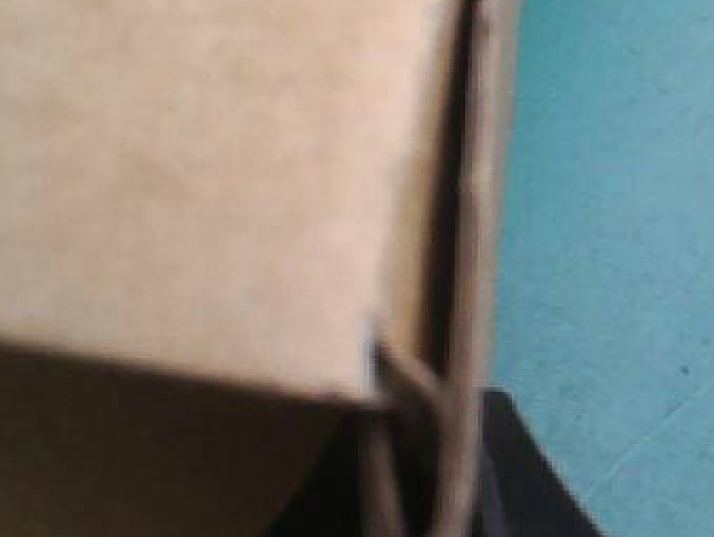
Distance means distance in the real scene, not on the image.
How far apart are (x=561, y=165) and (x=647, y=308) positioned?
0.045 metres

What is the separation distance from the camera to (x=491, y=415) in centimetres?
11.3

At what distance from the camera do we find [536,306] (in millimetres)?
258

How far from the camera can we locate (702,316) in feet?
0.833

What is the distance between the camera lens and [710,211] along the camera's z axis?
0.265 meters

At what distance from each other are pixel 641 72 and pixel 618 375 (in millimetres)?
89

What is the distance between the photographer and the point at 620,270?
26.0 centimetres

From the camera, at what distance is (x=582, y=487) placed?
23.9 centimetres

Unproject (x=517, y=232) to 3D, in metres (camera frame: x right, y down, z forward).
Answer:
(0.041, -0.009, 0.266)

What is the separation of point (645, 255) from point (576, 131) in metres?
0.040

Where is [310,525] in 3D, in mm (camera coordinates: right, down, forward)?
(-4, 22, 91)

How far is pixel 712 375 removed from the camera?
0.812 feet

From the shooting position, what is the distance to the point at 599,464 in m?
0.241

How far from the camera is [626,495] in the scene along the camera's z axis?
0.238m

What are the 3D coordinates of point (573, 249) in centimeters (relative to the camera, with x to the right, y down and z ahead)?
(5.5, -0.5, 26.3)
